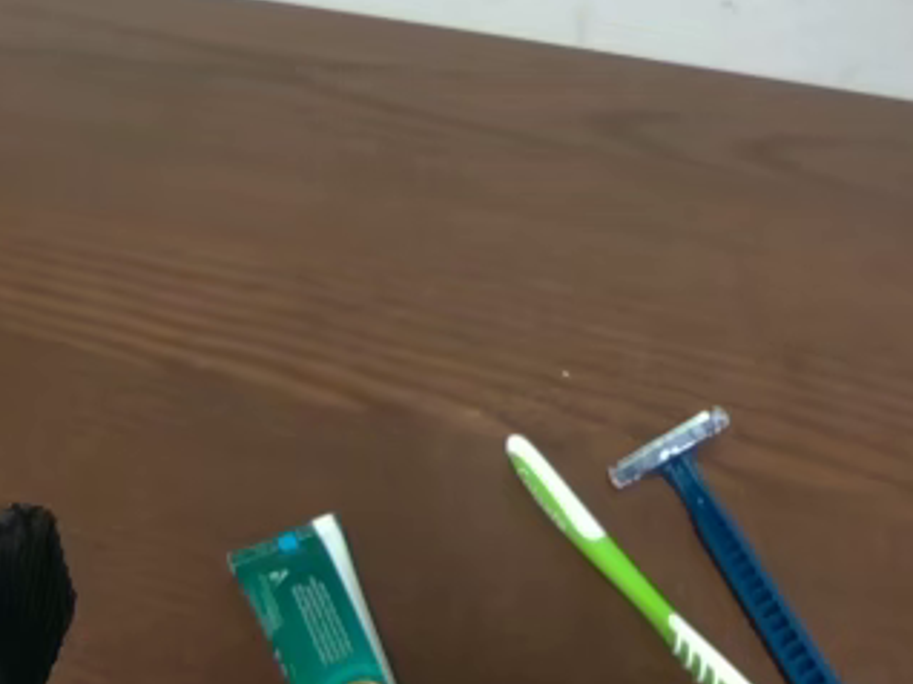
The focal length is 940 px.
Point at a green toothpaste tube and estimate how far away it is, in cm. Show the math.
Position in the image: (297, 576)
Opposite edges: (276, 659), (372, 621)
Size in the image = sqrt((372 - 276)^2 + (659 - 621)^2) = 103 px
Physical size ≈ 2.6 cm
Distance = focal length * physical size / size in the image = 940 * 2.6 / 103 = 23.7 cm
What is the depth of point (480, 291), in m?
0.394
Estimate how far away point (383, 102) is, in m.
0.530
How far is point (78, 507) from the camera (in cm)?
28.9
